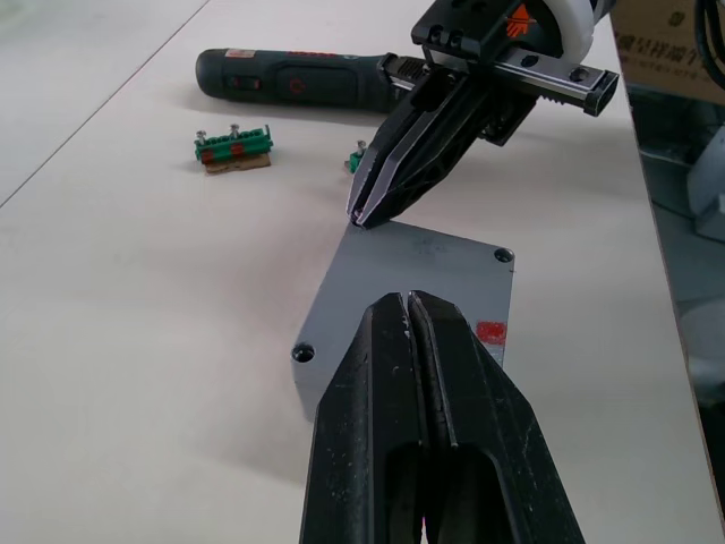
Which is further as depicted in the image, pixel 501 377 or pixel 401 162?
pixel 401 162

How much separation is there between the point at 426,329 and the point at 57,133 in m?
0.339

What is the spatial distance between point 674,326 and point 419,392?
219 mm

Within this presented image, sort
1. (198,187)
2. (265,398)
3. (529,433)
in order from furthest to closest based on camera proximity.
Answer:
(198,187)
(265,398)
(529,433)

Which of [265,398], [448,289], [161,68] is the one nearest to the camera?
[448,289]

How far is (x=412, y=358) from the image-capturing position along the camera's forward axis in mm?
70

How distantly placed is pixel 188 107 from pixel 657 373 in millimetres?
341

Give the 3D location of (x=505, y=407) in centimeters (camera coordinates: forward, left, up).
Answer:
(6.3, -2.1, -1.9)

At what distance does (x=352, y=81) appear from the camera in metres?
0.304

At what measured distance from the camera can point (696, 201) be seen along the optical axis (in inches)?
46.13

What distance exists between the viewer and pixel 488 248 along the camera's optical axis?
17.8 cm

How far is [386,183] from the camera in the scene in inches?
6.86

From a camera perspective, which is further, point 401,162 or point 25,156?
point 25,156

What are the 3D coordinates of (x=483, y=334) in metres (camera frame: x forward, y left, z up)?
(0.152, -0.041, -0.021)

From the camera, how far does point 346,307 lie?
160 millimetres

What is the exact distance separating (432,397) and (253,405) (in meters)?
0.152

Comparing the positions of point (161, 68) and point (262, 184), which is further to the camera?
point (161, 68)

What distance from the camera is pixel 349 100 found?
12.36 inches

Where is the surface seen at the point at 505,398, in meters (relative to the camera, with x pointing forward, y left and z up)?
(0.065, -0.021, -0.018)

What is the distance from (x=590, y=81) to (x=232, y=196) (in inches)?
8.00

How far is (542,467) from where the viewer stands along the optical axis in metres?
0.058

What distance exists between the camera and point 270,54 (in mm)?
307
